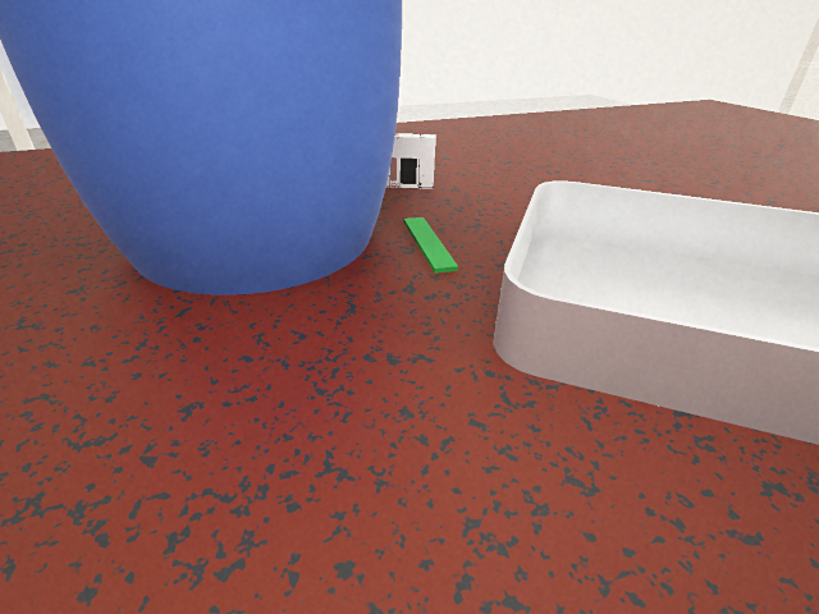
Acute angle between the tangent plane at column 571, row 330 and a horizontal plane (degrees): 90°
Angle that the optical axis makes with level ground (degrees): 33°
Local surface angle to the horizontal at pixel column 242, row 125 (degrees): 87°
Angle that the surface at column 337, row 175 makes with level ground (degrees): 81°
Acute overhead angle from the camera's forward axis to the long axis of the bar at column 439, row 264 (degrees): 15°
